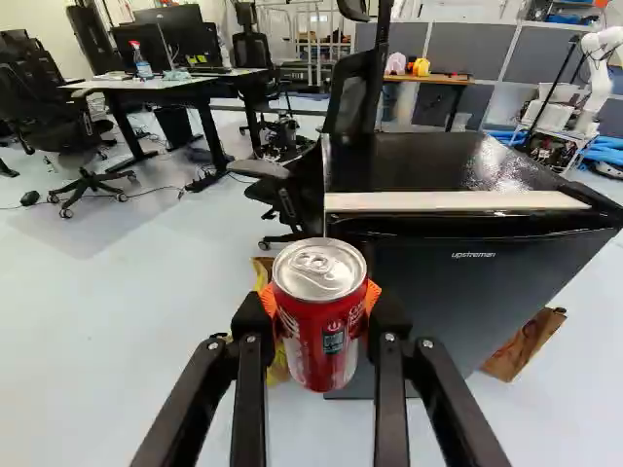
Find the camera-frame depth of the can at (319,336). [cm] Approximately 13.7 centimetres
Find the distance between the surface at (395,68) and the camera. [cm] Approximately 255.9 centimetres
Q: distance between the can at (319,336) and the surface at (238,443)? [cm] Approximately 6.5 centimetres
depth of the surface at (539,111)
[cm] Approximately 205.0 centimetres
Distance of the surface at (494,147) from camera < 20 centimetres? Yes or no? No
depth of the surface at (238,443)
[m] Approximately 0.082 metres
